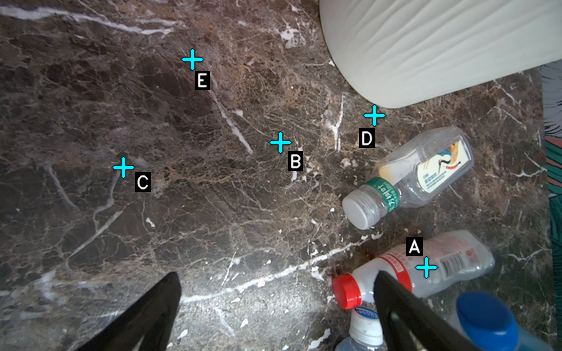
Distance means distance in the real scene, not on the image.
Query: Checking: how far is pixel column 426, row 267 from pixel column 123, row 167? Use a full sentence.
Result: distance from pixel column 426, row 267 to pixel column 123, row 167 is roughly 0.33 m
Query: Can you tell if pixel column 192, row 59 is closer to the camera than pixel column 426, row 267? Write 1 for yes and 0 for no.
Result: 1
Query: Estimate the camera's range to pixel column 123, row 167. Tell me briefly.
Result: Pixel column 123, row 167 sits 0.17 m from the camera.
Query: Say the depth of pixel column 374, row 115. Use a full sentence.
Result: In this image, the depth of pixel column 374, row 115 is roughly 0.28 m.
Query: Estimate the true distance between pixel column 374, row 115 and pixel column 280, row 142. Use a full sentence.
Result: Pixel column 280, row 142 lies at a distance from pixel column 374, row 115 of about 0.15 m.
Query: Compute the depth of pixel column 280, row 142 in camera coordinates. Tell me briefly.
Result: Pixel column 280, row 142 is at a depth of 0.22 m.
